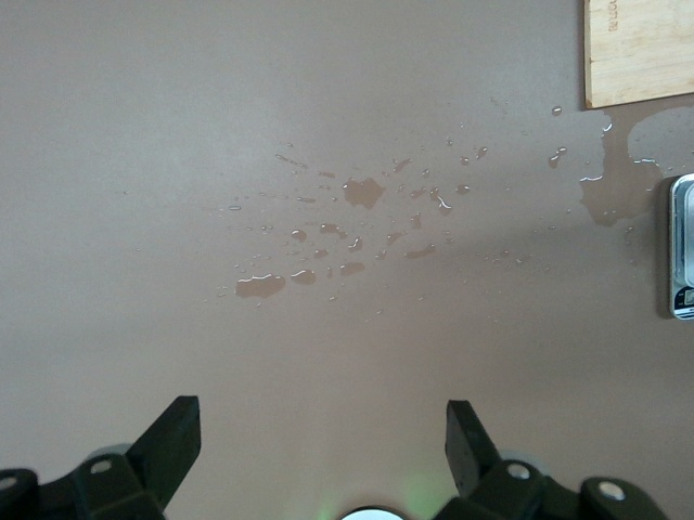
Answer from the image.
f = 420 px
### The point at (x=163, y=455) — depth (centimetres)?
12.3 centimeters

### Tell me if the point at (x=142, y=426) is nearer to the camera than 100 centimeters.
yes

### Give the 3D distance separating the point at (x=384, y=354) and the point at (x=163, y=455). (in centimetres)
52.4 centimeters

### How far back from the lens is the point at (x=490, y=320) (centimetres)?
61.3 centimeters

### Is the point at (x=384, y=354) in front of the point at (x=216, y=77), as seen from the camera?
no

